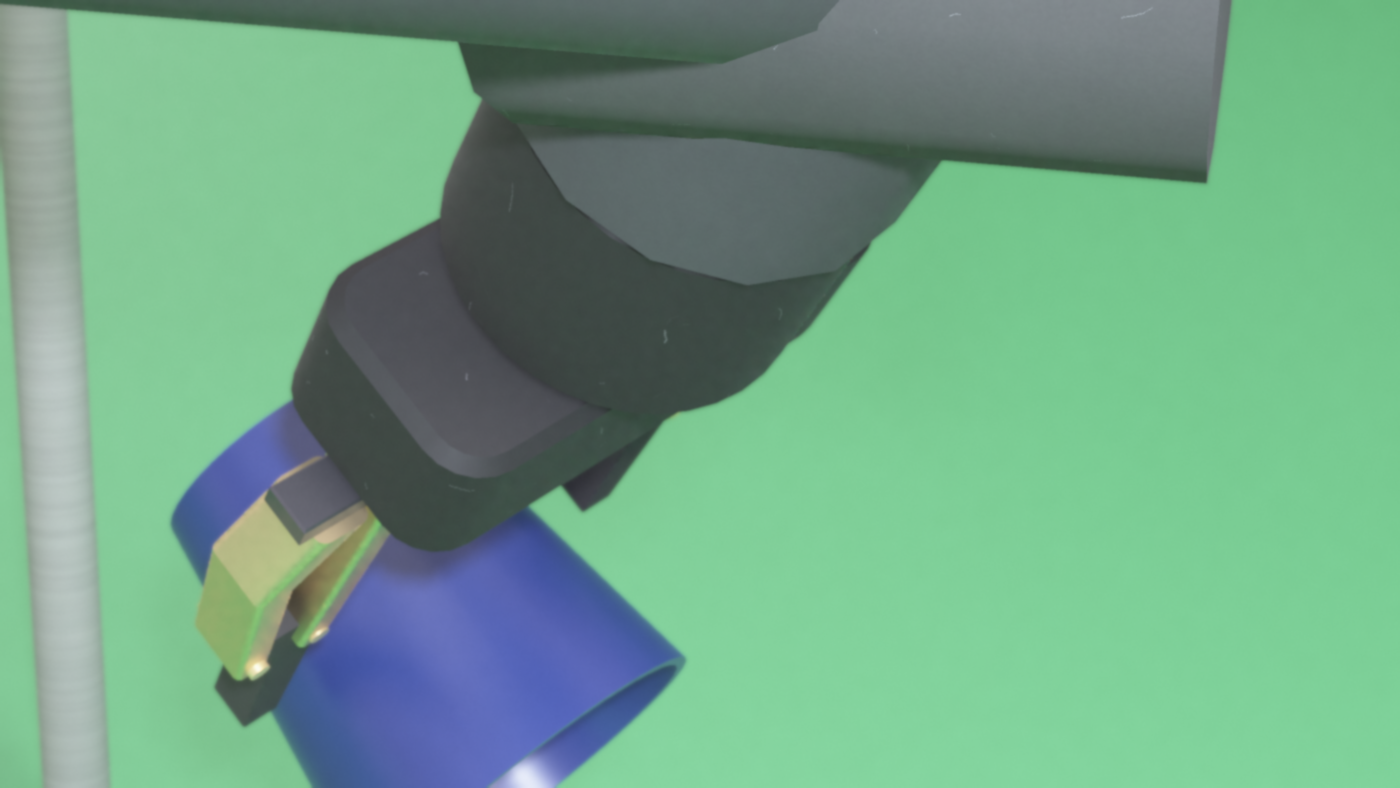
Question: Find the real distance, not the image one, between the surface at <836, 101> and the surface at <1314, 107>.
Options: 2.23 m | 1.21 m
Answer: 2.23 m

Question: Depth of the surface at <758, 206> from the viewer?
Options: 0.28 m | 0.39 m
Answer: 0.39 m

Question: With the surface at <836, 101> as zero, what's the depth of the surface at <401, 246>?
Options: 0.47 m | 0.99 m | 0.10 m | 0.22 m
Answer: 0.10 m

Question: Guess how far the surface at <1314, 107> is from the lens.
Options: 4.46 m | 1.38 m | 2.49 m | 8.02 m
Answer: 2.49 m

